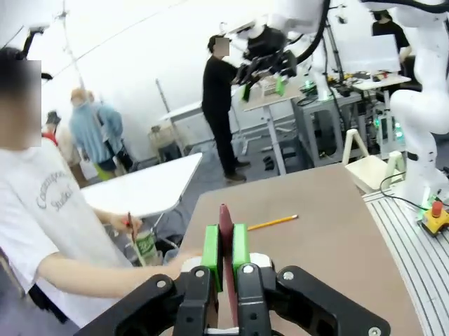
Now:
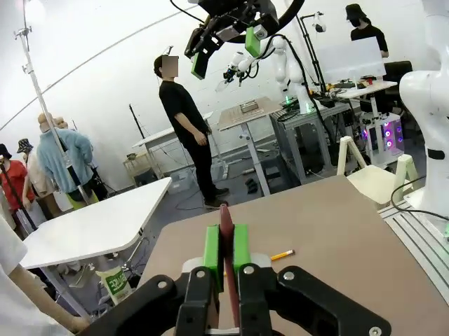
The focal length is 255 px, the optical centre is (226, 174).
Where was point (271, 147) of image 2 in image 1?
[290, 126]
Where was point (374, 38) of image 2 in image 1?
[392, 36]
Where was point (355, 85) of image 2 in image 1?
[370, 78]
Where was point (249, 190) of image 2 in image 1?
[266, 167]
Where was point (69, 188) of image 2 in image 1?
[99, 159]
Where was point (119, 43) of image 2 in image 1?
[146, 21]
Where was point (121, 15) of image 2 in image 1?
out of view
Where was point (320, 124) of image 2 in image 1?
[335, 111]
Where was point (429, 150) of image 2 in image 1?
[408, 153]
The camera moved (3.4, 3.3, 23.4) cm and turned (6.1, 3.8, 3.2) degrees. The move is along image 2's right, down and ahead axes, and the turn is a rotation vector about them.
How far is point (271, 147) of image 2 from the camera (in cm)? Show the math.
Match in image 1: (290, 126)
Lens distortion: small
With the camera's turn undone = (290, 126) rotated by (-6.1, -3.8, -3.2) degrees = (270, 151)
Shift in y = 151 - 147 = 4 px, too small to triangulate
Estimated depth: about 403.9 cm
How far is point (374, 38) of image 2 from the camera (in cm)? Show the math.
Match in image 1: (392, 36)
Lens distortion: too large to triangulate
Estimated depth: about 172.8 cm
